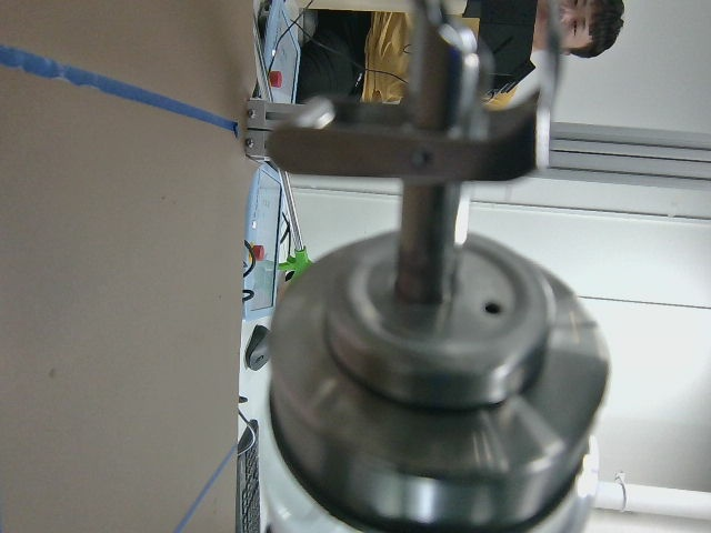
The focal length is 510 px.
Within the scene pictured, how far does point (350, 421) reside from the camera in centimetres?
11.8

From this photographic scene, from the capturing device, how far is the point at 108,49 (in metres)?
0.322

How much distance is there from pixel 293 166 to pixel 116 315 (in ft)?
0.946

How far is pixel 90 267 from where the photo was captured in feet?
1.067

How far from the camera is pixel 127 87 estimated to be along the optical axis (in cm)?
34.9

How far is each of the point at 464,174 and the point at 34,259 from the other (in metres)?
0.255

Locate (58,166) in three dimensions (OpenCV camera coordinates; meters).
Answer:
(-0.166, -0.055, 0.286)

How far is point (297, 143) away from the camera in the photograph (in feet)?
0.397

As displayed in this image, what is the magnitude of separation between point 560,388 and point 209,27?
469 millimetres

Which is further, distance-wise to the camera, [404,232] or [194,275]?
[194,275]

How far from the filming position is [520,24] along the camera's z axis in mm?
1133

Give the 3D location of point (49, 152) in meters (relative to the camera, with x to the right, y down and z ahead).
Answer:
(-0.167, -0.061, 0.278)

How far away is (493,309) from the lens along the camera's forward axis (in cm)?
13.1

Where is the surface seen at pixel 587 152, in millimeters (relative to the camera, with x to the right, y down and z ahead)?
(250, -122, 557)

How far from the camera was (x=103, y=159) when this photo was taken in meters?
0.328

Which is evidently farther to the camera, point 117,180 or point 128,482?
point 128,482

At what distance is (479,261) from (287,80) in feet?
3.333

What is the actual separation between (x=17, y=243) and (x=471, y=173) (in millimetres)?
248

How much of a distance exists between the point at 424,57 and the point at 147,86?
324 millimetres

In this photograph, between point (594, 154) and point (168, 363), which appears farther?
point (594, 154)

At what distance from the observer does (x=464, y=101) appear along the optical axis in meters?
0.111

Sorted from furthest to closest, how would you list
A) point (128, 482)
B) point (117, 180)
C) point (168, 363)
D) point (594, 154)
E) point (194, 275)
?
point (594, 154) → point (194, 275) → point (168, 363) → point (128, 482) → point (117, 180)

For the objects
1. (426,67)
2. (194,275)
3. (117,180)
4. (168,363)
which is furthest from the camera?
(194,275)
